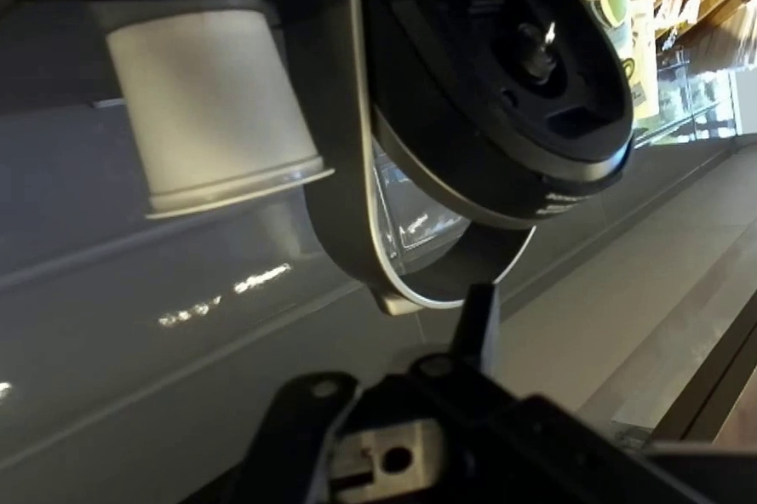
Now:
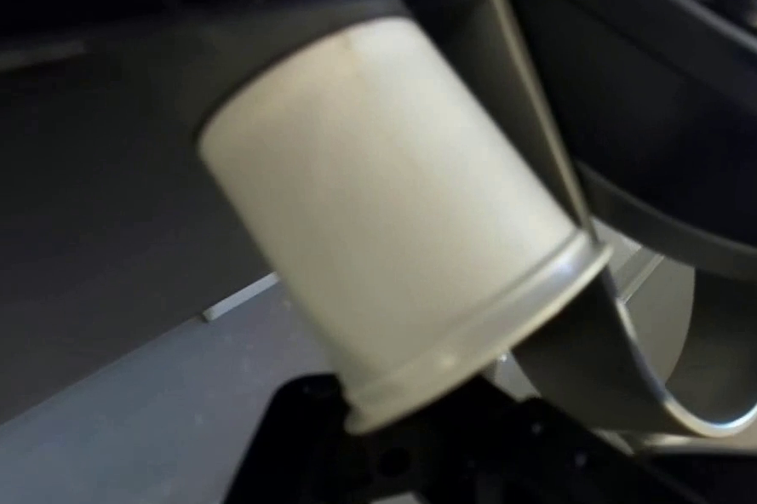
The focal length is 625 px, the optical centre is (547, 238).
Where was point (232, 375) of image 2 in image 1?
[99, 161]
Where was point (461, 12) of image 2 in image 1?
[328, 2]
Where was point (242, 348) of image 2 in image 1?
[116, 142]
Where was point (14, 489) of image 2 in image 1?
out of view
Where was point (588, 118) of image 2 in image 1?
[388, 88]
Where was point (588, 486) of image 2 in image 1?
on the gripper
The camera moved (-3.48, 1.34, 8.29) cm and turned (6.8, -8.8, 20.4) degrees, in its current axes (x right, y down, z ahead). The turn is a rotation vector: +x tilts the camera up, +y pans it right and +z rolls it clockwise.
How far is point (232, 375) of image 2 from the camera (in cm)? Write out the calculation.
Match in image 1: (99, 161)
Lens distortion: small
Corrected for the turn = (99, 161) rotated by (-6.8, 8.8, -20.4) degrees = (241, 369)
Shift in x = 241 − 232 = 9 px, too small to triangulate
Depth ≈ 36.5 cm
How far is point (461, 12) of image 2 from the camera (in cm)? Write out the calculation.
Match in image 1: (328, 2)
Lens distortion: small
Corrected for the turn = (328, 2) rotated by (-6.8, 8.8, -20.4) degrees = (384, 158)
Shift in y = 158 − 12 = 146 px
Pixels from centre = 158 − 238 = -80 px
Depth = (focal length × move down − pixels from centre × move ahead) ÷ shift = (625 × 1.34 − (-80) × 8.29) ÷ 146 = (837.5 − (-663.2)) ÷ 146 = 1500.7 ÷ 146 = 10.3 cm
